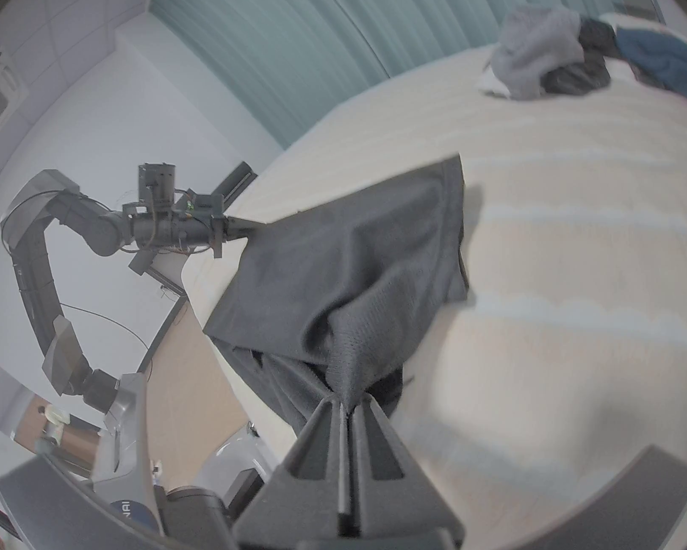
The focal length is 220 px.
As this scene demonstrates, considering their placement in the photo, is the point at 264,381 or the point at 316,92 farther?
the point at 316,92

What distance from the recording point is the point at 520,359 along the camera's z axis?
0.083m

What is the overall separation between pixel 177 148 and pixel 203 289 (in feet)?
8.007

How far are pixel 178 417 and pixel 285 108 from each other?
9.092 feet

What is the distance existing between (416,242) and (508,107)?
27.2cm

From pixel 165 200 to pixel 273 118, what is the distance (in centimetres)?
240.1

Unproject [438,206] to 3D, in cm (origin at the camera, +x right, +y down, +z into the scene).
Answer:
(6.6, -4.8, 14.3)

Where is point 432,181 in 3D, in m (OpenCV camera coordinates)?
(0.067, -0.071, 0.152)

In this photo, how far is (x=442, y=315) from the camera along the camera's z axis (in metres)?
0.118

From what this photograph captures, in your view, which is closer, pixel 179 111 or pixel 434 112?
pixel 434 112

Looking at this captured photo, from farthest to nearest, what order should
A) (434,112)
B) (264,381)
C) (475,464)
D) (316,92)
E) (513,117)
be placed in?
(316,92) → (434,112) → (513,117) → (264,381) → (475,464)

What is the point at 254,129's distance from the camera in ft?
6.992

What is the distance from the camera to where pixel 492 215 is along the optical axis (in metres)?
0.140

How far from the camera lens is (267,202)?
0.562m

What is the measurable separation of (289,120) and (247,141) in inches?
22.33

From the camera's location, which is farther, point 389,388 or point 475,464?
point 389,388

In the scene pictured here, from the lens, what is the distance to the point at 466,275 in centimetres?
12.5

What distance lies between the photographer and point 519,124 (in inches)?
6.92

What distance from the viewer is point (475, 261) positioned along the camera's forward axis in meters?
0.129

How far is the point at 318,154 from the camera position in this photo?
0.570m

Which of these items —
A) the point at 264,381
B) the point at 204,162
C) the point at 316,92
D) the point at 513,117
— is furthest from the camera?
the point at 204,162

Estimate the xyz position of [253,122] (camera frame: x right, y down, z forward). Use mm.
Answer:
(-1015, -1740, 2101)

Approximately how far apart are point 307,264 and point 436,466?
6.46 inches
